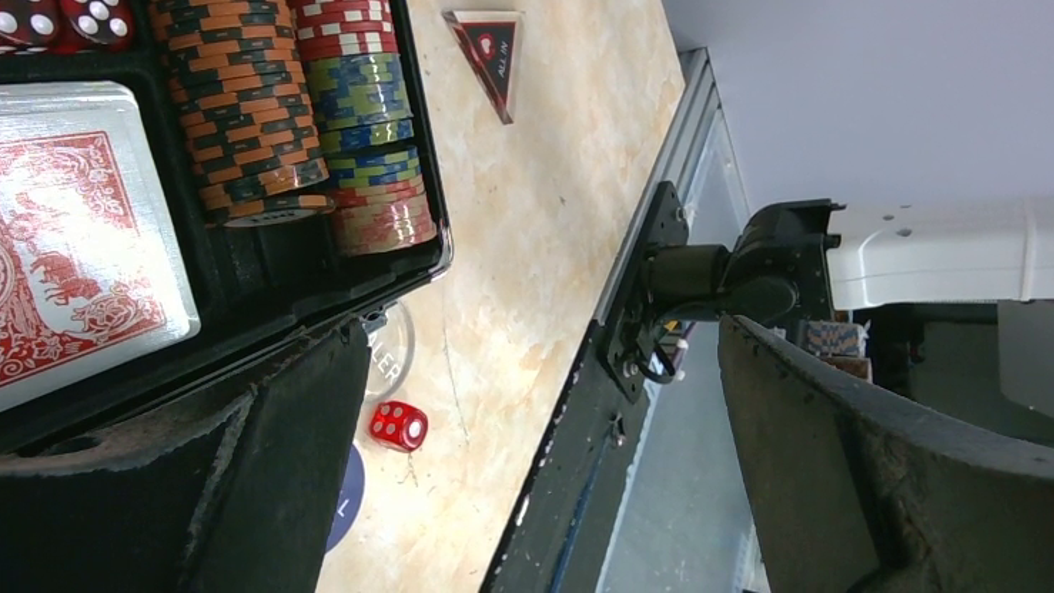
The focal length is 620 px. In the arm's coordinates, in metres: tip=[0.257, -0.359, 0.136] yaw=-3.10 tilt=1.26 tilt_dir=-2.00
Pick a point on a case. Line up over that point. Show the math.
Case: pixel (284, 322)
Spot straight below the gripper: (250, 333)
Gap right in the image ≈ -0.016 m, after correcting for the viewing angle (in raw pixels, the point is right of the landing spot)
Gap up in the image ≈ 0.003 m
Image right, in the arm's axes = (cos(yaw), sin(yaw)) = (cos(-3.10), sin(-3.10)) = (-0.999, -0.042)
Image up, in the arm's axes = (-sin(yaw), cos(yaw)) = (0.042, -0.999)
Move = gap right × image right + gap up × image up = -0.016 × (-0.999, -0.042) + 0.003 × (0.042, -0.999) = (0.016, -0.002) m
New position = tip + move = (0.257, -0.359) + (0.016, -0.002) = (0.273, -0.361) m
Length of the move = √(0.016² + (-0.002)²) = 0.016 m
Lined up already (within 0.02 m)? 0.016 < 0.02, so yes
